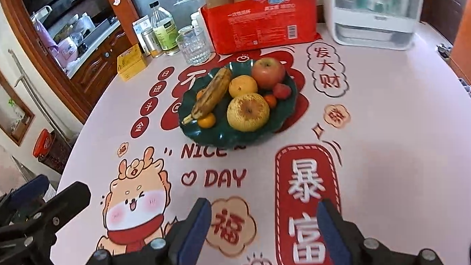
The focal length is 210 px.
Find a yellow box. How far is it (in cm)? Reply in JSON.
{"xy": [131, 62], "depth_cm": 57.2}
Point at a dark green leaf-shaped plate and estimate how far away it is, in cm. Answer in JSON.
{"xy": [221, 135], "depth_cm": 37.9}
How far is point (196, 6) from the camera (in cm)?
57.9
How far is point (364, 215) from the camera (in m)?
0.271
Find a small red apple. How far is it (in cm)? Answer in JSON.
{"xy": [267, 71], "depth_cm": 38.4}
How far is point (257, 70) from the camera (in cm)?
39.0
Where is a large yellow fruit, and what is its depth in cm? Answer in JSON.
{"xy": [248, 110], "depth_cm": 34.0}
